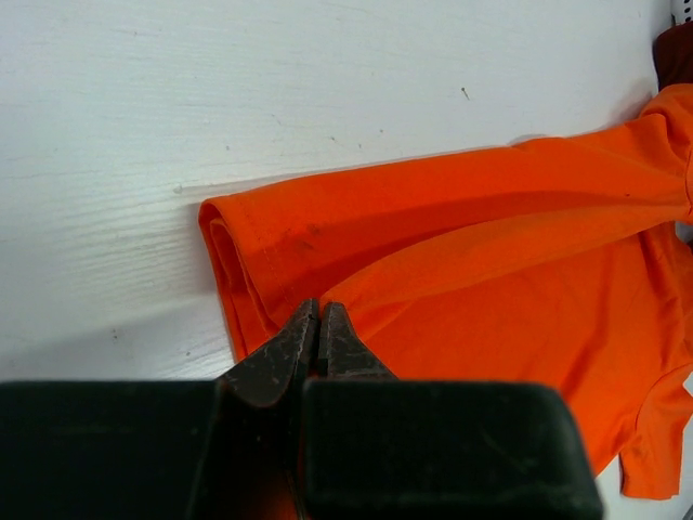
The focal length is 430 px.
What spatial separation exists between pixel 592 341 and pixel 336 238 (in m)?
0.308

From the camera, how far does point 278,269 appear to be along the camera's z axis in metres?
0.201

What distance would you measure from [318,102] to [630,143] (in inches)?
14.10

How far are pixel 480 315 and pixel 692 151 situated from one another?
12.00 inches

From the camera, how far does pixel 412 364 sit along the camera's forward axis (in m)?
0.275

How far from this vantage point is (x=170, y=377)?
7.45 inches

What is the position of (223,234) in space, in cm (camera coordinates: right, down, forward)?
(-5.3, -1.4, 19.8)

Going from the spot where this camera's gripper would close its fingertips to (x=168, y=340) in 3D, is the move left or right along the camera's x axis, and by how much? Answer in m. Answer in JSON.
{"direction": "left", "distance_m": 0.070}

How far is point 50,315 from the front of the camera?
16.4 cm

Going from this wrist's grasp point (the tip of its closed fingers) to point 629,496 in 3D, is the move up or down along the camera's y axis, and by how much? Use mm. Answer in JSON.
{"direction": "down", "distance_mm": 231}

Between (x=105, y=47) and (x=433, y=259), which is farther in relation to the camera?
(x=433, y=259)

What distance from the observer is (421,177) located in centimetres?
26.8

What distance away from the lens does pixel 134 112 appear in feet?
0.596

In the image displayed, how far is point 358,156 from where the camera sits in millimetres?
251

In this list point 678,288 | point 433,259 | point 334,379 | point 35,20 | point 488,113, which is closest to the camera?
point 334,379

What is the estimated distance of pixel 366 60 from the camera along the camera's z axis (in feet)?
0.837

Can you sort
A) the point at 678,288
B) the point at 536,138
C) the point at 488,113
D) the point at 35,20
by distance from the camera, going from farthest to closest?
the point at 678,288 > the point at 536,138 > the point at 488,113 > the point at 35,20

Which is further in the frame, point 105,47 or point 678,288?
point 678,288

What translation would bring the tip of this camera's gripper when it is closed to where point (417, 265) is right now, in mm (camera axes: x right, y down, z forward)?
(45, -16, 64)

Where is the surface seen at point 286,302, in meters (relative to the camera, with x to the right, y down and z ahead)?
(-0.024, 0.018, 0.198)

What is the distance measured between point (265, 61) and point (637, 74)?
0.474m

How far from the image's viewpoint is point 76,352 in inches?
6.65

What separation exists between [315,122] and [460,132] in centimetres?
12.2

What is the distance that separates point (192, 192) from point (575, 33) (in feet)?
1.324

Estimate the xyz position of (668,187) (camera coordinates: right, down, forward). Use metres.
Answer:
(0.308, -0.071, 0.392)

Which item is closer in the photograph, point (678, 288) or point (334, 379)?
point (334, 379)

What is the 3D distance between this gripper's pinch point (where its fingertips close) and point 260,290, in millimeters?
51
